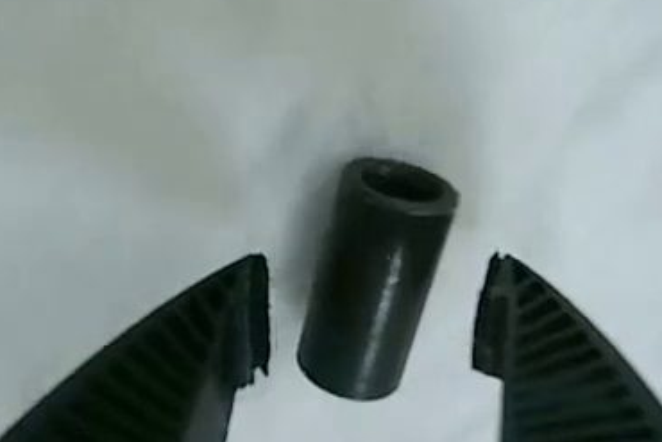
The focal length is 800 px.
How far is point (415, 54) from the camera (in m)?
0.13
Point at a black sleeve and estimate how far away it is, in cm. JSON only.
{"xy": [376, 278], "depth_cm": 12.9}
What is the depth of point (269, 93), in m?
0.14
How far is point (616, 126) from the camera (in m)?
0.14
